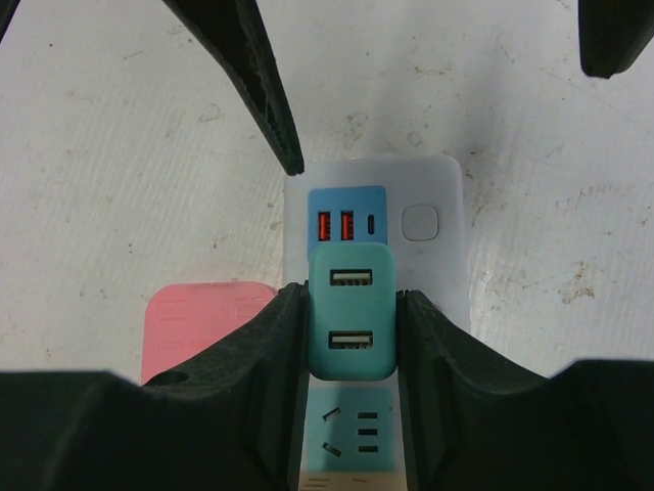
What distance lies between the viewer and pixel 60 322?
0.781ft

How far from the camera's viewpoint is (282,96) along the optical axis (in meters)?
0.090

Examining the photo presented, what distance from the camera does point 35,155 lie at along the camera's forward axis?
0.261 meters

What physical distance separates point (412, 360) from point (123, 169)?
202mm

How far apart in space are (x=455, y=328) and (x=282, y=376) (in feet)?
0.137

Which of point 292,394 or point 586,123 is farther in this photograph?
point 586,123

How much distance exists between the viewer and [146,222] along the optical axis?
0.241 metres

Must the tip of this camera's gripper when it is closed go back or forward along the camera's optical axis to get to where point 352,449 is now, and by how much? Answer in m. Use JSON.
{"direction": "forward", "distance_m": 0.023}

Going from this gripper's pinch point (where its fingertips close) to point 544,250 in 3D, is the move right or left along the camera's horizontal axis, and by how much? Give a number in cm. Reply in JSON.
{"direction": "right", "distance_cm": 9.4}

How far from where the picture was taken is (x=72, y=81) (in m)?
0.268

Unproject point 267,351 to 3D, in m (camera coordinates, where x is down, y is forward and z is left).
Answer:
(0.022, 0.092, 0.012)

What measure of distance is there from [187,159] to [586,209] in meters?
0.205

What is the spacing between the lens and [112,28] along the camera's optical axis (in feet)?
0.888

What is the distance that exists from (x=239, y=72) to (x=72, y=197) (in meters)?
0.212

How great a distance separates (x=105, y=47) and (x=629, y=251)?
30.5 centimetres

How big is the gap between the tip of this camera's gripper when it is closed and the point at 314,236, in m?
0.049

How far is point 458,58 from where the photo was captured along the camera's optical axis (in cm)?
23.0

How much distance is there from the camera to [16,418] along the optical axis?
33 millimetres

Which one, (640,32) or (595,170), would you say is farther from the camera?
(595,170)

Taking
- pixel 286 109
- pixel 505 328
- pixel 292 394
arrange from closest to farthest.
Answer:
pixel 286 109 → pixel 292 394 → pixel 505 328

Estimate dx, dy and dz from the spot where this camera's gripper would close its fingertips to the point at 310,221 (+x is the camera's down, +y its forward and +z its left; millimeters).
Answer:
(-28, 44, 16)

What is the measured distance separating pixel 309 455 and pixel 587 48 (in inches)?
6.70

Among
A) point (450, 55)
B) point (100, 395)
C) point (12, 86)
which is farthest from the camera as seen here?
point (12, 86)

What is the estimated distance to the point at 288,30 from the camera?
0.250m

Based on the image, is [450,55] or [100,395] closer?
[100,395]

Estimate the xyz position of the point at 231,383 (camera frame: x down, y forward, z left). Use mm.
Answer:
(22, 72, 15)

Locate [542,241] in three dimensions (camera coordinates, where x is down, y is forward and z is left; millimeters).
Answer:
(-2, 204, -103)
